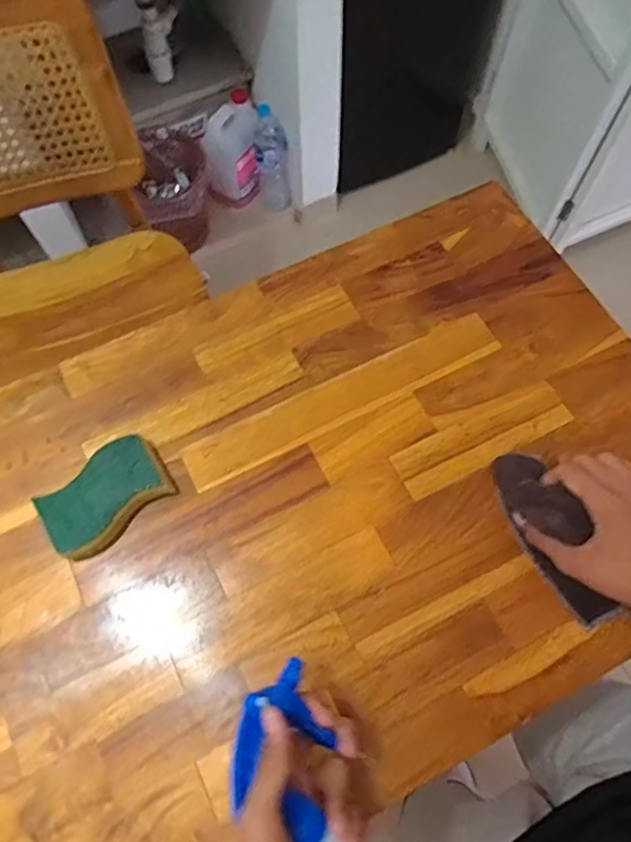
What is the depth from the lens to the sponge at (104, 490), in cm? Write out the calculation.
Edges: (50, 541), (161, 458)
True span across the view ~ 12.8 cm
Span in pixels = sqrt((161 - 50)**2 + (541 - 458)**2) = 139 px
Focal length ~ 570 px
Distance from the camera = focal length * true span / span in pixels = 570 * 12.8 / 139 = 52.5 cm
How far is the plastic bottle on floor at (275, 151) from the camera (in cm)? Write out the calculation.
Edges: (265, 103), (279, 212)
True span across the view ~ 31.7 cm
Span in pixels = sqrt((279 - 265)**2 + (212 - 103)**2) = 110 px
Distance from the camera = focal length * true span / span in pixels = 570 * 31.7 / 110 = 164.3 cm
